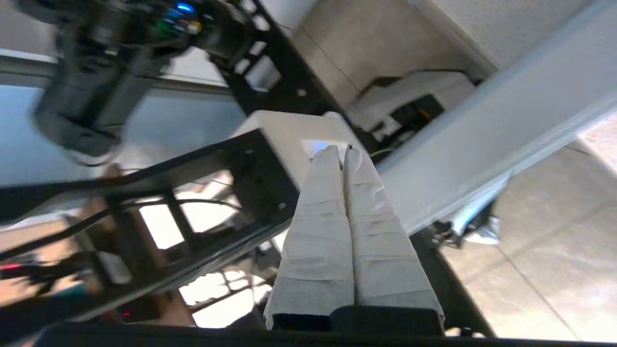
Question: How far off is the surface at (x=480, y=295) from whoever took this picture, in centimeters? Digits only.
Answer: 116.2

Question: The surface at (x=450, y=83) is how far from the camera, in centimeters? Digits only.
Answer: 89.2

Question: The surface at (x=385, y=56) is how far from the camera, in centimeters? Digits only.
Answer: 117.0

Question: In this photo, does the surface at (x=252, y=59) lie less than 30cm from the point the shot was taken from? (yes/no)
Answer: no

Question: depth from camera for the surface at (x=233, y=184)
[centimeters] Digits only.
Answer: 29.7

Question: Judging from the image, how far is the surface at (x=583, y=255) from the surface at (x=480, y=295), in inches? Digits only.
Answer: 14.0

